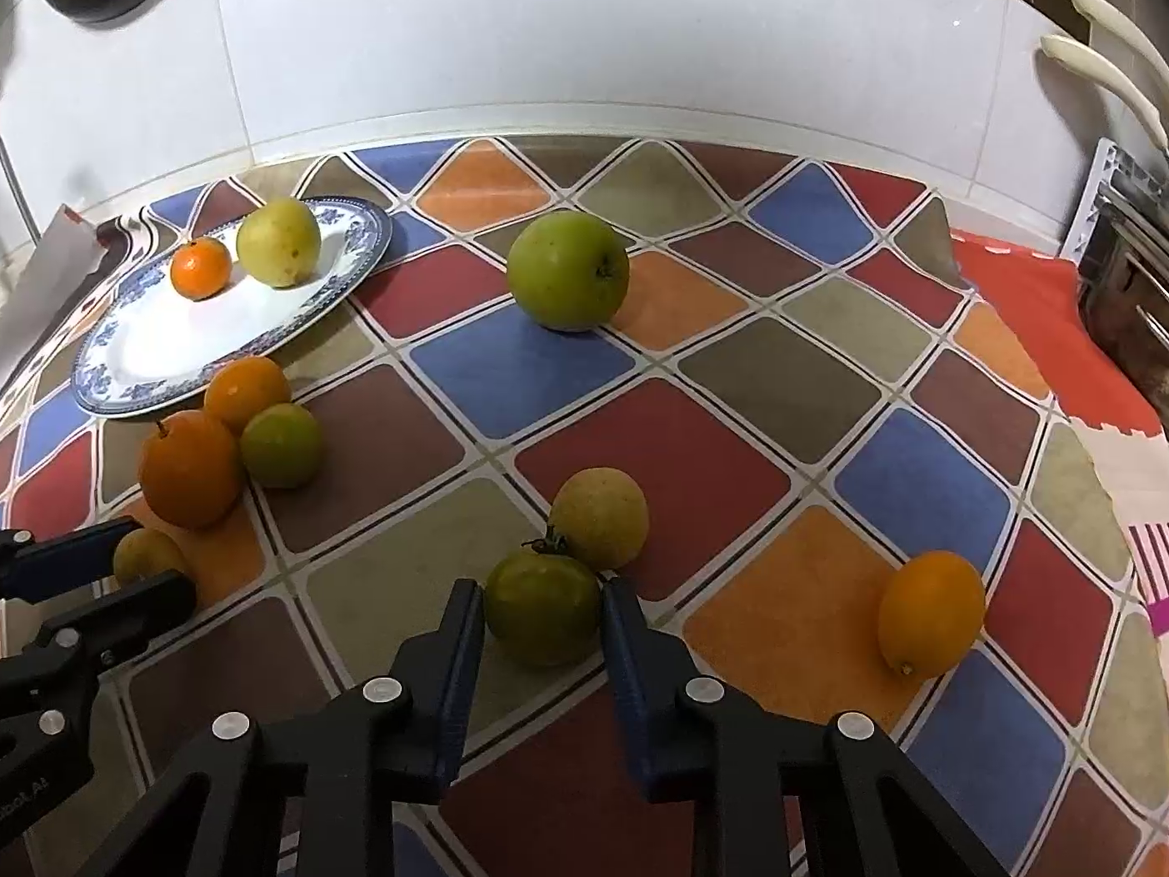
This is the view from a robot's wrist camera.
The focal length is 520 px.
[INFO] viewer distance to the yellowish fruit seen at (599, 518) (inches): 4.9
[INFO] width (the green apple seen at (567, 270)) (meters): 0.048
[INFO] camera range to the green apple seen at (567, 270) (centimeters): 18.2
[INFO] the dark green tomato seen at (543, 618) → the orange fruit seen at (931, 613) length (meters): 0.100
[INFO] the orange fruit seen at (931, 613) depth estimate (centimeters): 9.9
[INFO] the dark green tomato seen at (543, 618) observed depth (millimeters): 112
